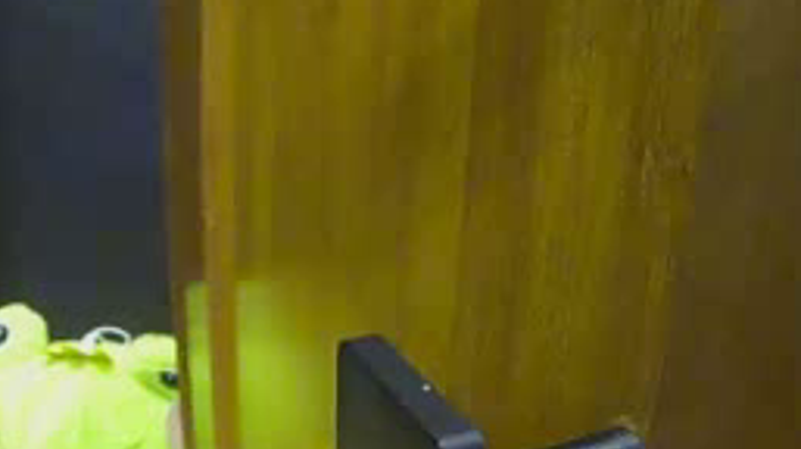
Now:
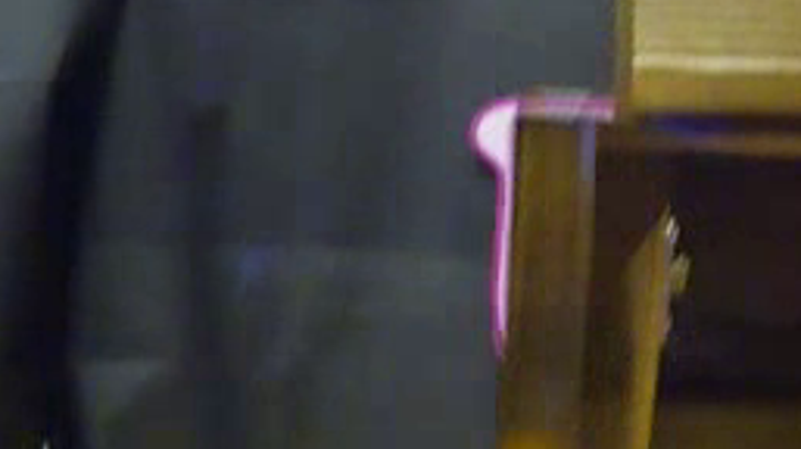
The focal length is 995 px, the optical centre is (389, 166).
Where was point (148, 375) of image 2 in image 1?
out of view
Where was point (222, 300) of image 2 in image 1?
out of view
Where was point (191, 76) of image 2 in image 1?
out of view
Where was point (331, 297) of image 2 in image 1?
out of view
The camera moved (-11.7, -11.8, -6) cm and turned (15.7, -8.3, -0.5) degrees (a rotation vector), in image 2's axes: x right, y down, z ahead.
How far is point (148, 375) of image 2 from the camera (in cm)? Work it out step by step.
In image 1: out of view, so can't triangulate
Depth ≈ 69.5 cm
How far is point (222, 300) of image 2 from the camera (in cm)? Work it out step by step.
In image 1: out of view, so can't triangulate
Depth ≈ 72.9 cm
